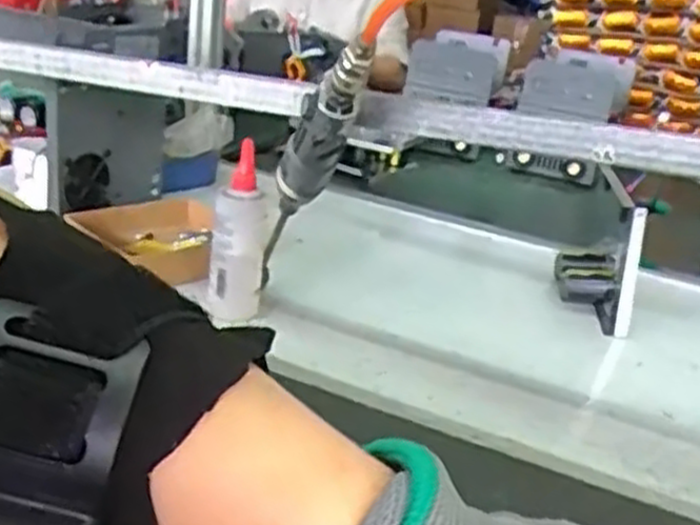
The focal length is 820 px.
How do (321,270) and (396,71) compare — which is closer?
(321,270)

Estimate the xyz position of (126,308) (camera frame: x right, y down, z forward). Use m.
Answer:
(-0.047, 0.010, 0.173)

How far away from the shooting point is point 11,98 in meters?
0.941

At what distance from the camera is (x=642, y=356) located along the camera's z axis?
2.867 ft

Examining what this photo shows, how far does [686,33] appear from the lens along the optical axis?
1568 mm

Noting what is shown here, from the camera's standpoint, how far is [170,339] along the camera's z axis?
17.1 centimetres

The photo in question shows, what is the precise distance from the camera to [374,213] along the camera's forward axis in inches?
45.14

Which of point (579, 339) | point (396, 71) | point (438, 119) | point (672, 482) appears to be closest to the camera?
point (438, 119)

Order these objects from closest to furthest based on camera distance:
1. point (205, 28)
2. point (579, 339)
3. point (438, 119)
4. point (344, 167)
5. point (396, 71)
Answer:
1. point (438, 119)
2. point (579, 339)
3. point (205, 28)
4. point (344, 167)
5. point (396, 71)

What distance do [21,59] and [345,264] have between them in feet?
1.436

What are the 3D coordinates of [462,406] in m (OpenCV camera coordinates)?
(0.102, 0.130, 0.743)

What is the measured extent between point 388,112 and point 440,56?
2.779 ft

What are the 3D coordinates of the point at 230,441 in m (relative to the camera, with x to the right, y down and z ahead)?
(-0.025, 0.037, 0.168)

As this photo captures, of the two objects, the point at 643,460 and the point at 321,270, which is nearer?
the point at 643,460

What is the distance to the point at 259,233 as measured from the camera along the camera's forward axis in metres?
0.780

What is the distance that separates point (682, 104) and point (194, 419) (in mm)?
1589

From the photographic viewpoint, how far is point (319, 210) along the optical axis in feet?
3.588

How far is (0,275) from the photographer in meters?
0.167

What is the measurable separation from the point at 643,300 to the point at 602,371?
0.824 ft

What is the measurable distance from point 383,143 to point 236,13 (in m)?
0.831

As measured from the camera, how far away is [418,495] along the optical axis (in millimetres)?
167

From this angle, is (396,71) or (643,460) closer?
(643,460)

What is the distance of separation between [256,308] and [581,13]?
1.076m
